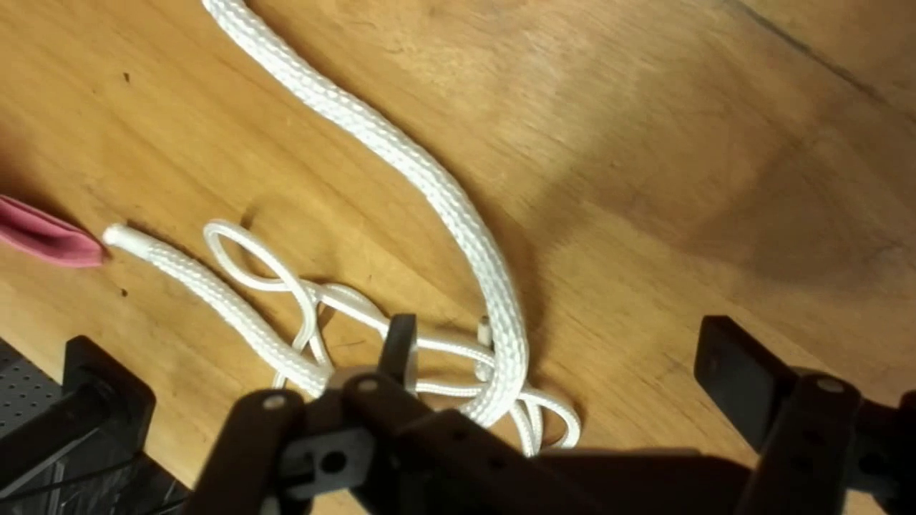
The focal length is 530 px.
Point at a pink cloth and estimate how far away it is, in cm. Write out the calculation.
Pixel: (36, 233)
Opposite edges: (38, 257), (56, 218)
Span in the image = sqrt((56 - 38)^2 + (257 - 218)^2) = 43 px
Actual span ≈ 2.6 cm
Depth = focal length * actual span / span in the image = 530 * 2.6 / 43 = 32.0 cm
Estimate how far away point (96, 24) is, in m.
0.257
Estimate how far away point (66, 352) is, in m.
0.387
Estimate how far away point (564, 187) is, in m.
0.202
